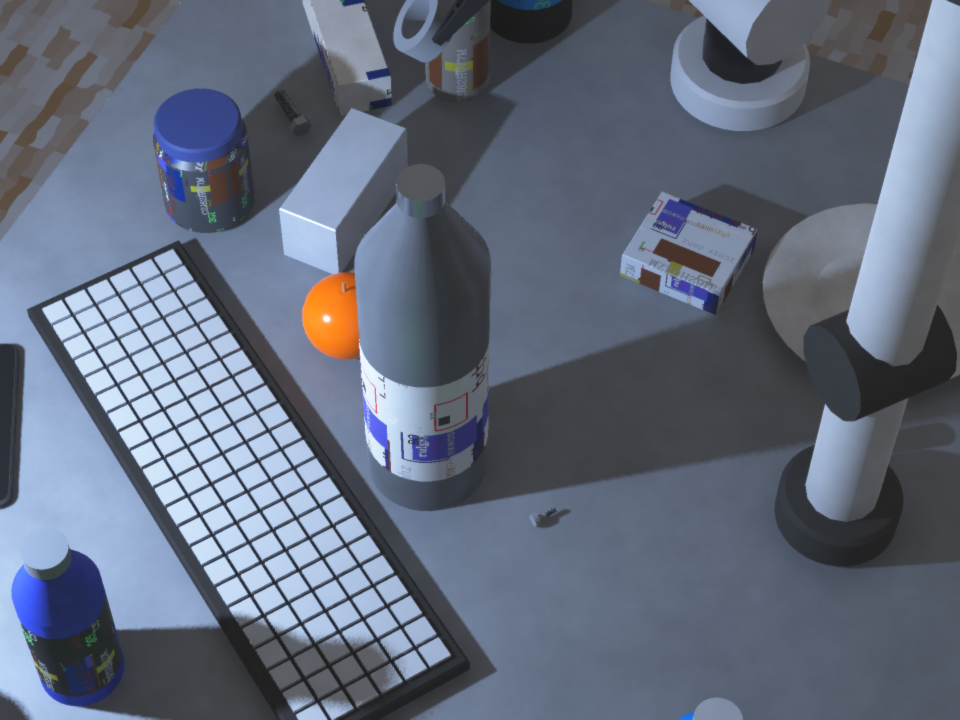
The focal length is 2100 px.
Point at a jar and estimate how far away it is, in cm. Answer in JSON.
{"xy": [203, 160], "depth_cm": 159.1}
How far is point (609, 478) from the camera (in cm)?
153.1
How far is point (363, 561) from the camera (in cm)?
147.0
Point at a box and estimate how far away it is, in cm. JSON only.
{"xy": [343, 191], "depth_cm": 161.6}
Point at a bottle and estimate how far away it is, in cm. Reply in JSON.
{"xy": [424, 346], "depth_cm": 135.1}
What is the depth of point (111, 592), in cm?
147.3
